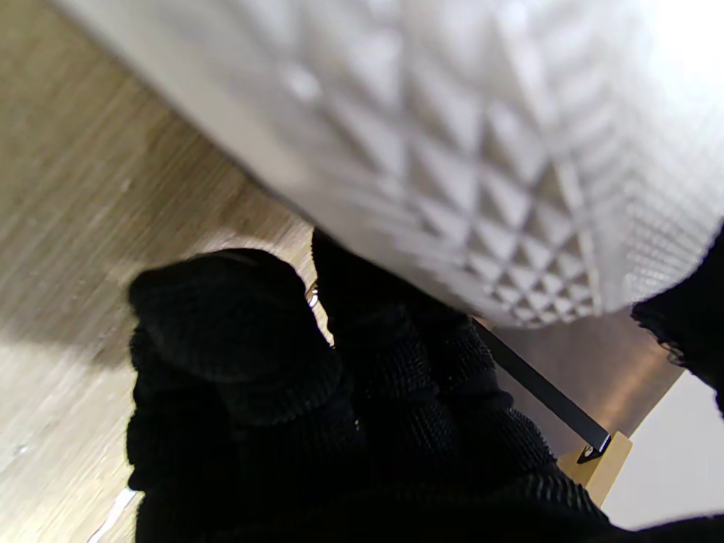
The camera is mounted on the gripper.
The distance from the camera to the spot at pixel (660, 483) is 378 millimetres.
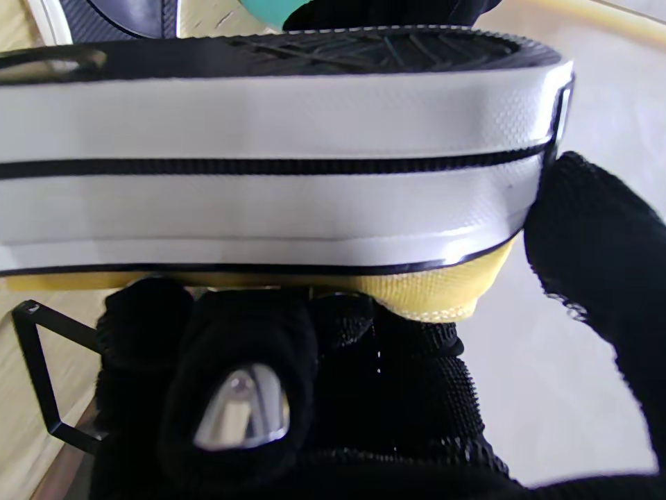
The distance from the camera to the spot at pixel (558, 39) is 699 millimetres.
